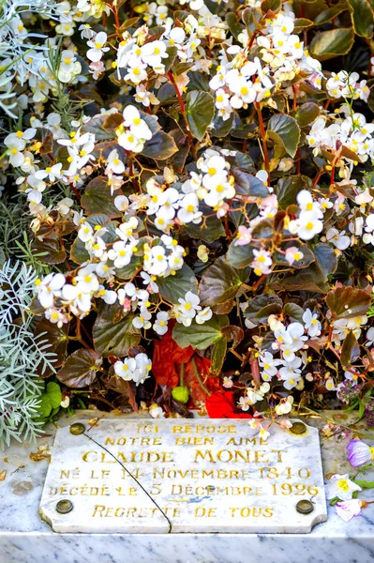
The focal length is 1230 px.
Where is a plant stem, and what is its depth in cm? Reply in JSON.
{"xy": [183, 113], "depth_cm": 172.6}
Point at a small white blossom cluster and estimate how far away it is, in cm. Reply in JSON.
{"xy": [258, 76], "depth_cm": 163.6}
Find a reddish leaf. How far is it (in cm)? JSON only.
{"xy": [80, 368], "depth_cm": 176.4}
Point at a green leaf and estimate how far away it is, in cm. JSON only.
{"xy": [200, 333], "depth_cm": 172.8}
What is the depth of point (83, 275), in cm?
161.8
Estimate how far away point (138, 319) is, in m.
1.708
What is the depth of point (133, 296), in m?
1.650
